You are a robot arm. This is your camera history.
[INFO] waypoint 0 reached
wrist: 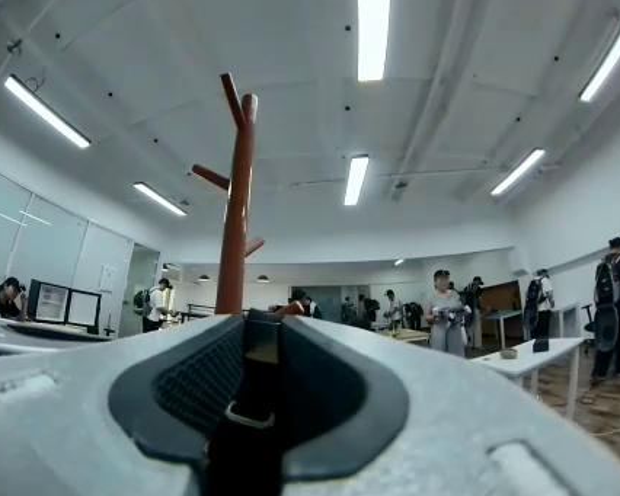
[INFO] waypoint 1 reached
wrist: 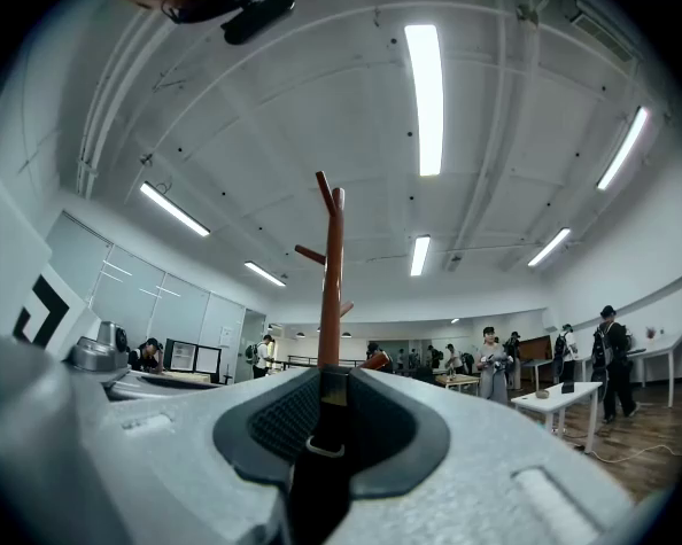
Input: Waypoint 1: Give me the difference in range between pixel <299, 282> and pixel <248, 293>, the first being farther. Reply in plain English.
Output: Looks like 0.86 m.
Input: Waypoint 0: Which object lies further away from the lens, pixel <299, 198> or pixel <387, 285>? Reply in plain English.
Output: The more distant is pixel <387, 285>.
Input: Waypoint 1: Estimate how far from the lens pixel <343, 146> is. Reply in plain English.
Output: About 1.97 m from the camera.
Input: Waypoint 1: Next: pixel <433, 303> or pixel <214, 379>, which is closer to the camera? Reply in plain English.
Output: Pixel <214, 379> is the nearer one.
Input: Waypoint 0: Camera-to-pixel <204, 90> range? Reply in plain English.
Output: Approximately 2.00 m.
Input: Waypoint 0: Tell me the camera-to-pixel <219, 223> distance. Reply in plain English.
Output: About 4.58 m.
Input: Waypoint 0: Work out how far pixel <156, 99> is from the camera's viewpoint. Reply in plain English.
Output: 1.95 m, roughly.
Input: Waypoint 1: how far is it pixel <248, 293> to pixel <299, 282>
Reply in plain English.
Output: 1.50 m or so.
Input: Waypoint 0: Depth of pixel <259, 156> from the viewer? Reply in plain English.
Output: Depth: 3.34 m.
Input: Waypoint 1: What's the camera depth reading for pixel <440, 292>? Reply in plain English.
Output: The depth is 3.97 m.
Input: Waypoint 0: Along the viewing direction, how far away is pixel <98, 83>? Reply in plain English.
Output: About 1.47 m from the camera.
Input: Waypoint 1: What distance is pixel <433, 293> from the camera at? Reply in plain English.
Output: 4.01 m from the camera.
